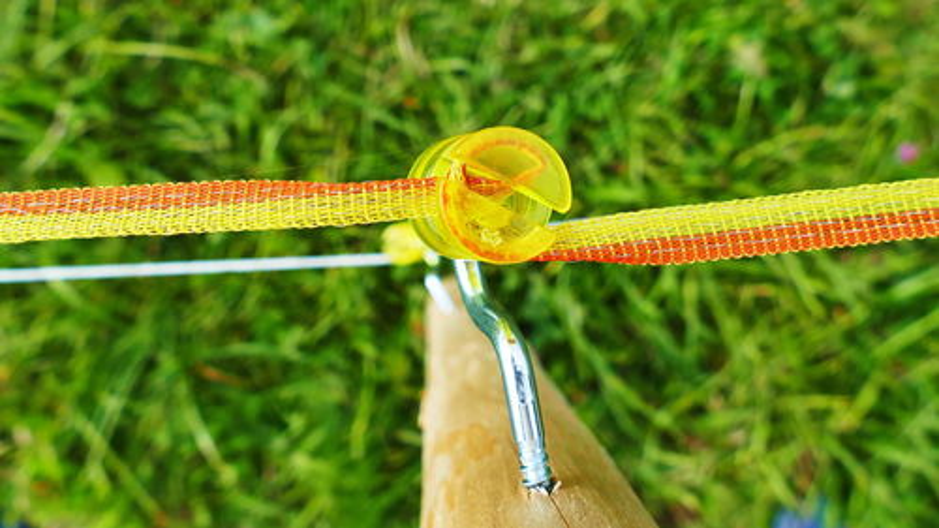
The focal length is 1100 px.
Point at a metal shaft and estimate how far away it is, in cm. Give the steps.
Location: (511, 376)
Edges: (472, 262), (549, 493)
Apparent size = sqrt((549 - 472)^2 + (493 - 262)^2) = 243 px
Actual size: about 7.1 cm
Distance from the camera = focal length * actual size / apparent size = 1100 * 7.1 / 243 = 32.1 cm
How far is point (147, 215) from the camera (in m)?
0.33
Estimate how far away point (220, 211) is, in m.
0.33
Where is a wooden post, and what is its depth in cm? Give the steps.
Location: (491, 448)
Edges: (427, 371), (652, 527)
Apparent size = sqrt((652 - 427)^2 + (527 - 371)^2) = 274 px
Actual size: about 8.6 cm
Distance from the camera = focal length * actual size / apparent size = 1100 * 8.6 / 274 = 34.5 cm
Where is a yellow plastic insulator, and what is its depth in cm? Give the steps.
Location: (492, 194)
Edges: (415, 220), (568, 175)
Apparent size = sqrt((568 - 415)^2 + (220 - 175)^2) = 159 px
Actual size: about 4.5 cm
Distance from the camera = focal length * actual size / apparent size = 1100 * 4.5 / 159 = 31.1 cm
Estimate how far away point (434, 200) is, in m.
0.32
